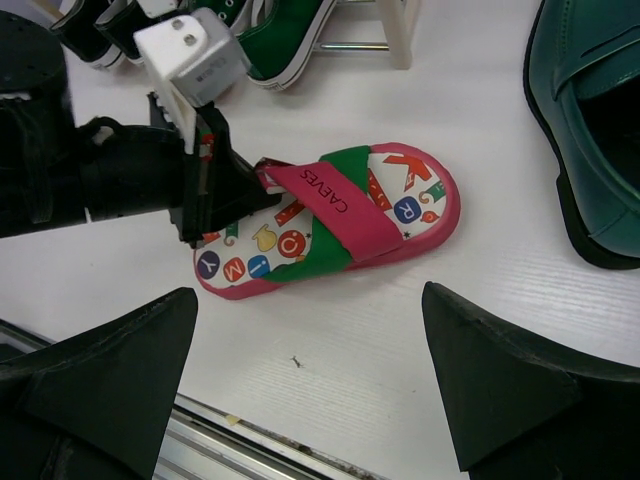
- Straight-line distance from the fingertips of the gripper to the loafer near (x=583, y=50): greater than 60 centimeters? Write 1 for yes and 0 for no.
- 0
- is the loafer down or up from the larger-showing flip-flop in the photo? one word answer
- Up
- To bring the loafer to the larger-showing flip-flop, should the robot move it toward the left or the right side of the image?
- Left
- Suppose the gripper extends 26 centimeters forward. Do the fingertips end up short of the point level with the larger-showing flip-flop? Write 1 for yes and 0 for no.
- 0
